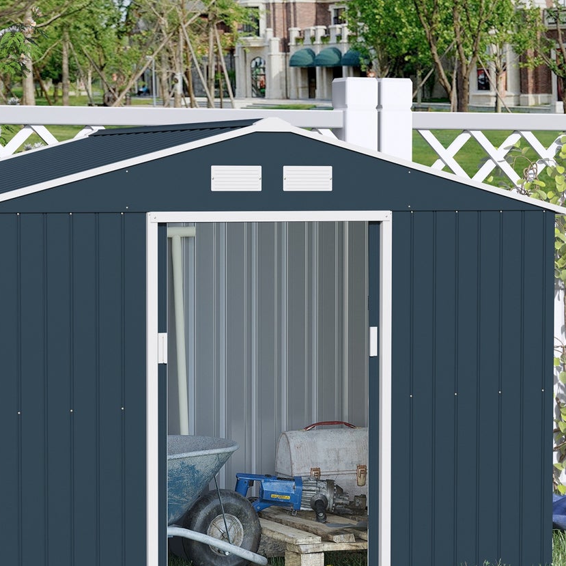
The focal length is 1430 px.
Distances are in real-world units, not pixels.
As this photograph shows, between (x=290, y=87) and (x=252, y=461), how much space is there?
56.6m

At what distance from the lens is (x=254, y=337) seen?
264 inches

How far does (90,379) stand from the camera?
4.92 meters

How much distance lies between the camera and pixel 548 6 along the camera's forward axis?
46510 mm

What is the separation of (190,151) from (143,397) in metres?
0.87

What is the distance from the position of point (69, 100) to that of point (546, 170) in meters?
39.8

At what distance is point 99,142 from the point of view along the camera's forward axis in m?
5.80

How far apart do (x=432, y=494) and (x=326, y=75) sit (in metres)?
56.0

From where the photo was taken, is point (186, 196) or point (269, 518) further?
point (269, 518)

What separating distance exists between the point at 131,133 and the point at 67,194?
3.69ft

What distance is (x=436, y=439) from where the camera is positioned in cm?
546

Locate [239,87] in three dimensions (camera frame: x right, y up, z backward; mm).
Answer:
(-1949, 8858, -64787)

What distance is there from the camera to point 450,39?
3894 cm

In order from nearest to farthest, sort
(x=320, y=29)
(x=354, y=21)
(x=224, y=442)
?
(x=224, y=442) < (x=354, y=21) < (x=320, y=29)

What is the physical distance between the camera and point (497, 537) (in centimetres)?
562

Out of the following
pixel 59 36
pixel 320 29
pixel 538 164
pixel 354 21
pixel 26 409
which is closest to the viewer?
pixel 26 409

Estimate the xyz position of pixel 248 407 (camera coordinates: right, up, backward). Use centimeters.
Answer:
(-16, -58, -667)

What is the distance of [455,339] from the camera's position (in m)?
5.50

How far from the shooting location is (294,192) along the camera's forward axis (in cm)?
517

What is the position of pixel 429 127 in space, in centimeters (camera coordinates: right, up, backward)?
(71, 75, -695)

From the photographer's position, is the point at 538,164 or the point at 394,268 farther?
the point at 538,164

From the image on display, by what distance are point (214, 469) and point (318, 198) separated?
4.04 feet

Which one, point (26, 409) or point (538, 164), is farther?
point (538, 164)
